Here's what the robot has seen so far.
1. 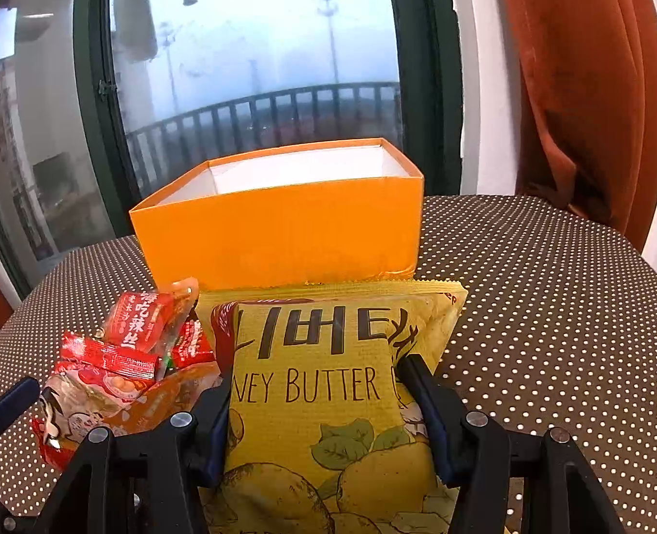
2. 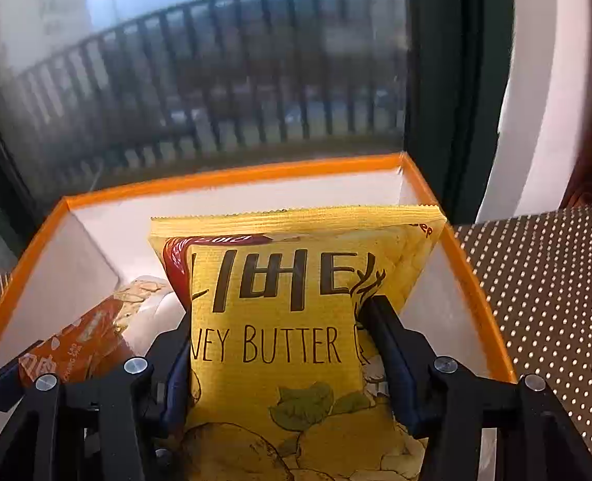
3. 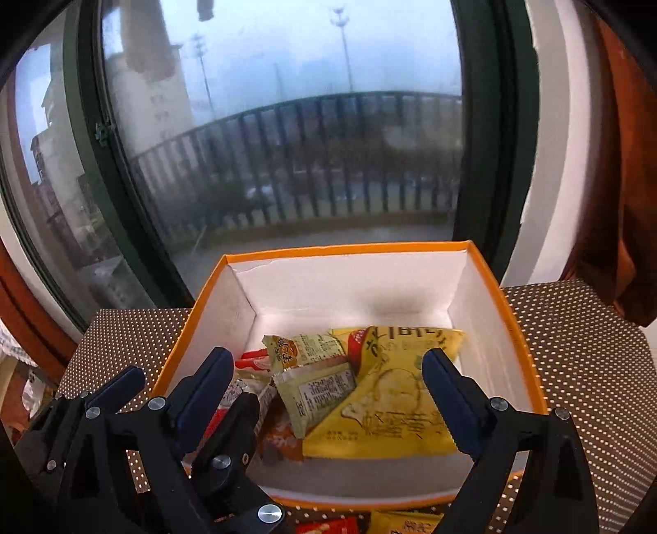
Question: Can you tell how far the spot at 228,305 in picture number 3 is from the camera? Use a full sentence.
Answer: Along the camera's viewing axis, the spot at 228,305 in picture number 3 is 29.0 centimetres out.

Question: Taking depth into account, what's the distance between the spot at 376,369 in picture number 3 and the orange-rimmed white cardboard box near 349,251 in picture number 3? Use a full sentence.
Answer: The orange-rimmed white cardboard box near 349,251 in picture number 3 lies at a distance from the spot at 376,369 in picture number 3 of about 13.6 centimetres.

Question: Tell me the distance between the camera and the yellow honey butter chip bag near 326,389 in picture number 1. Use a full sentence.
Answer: The picture puts the yellow honey butter chip bag near 326,389 in picture number 1 at a depth of 8.2 centimetres.

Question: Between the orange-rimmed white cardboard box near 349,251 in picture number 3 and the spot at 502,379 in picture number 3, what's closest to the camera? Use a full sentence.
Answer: For the orange-rimmed white cardboard box near 349,251 in picture number 3 versus the spot at 502,379 in picture number 3, closer to the camera is the spot at 502,379 in picture number 3.

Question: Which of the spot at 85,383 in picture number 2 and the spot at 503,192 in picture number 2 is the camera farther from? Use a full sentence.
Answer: Of the spot at 85,383 in picture number 2 and the spot at 503,192 in picture number 2, the more remote from the camera is the spot at 503,192 in picture number 2.

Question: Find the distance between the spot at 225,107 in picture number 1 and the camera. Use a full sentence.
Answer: The range from the camera to the spot at 225,107 in picture number 1 is 59.9 centimetres.

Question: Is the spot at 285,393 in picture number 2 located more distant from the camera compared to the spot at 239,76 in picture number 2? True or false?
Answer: False.

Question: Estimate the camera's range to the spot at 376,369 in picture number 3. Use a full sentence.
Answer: The distance from the camera to the spot at 376,369 in picture number 3 is 18.5 centimetres.

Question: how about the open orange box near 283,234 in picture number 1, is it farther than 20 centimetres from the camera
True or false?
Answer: True.

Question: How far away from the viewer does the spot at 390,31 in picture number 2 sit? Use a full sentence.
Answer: The spot at 390,31 in picture number 2 is at a depth of 34.3 centimetres.

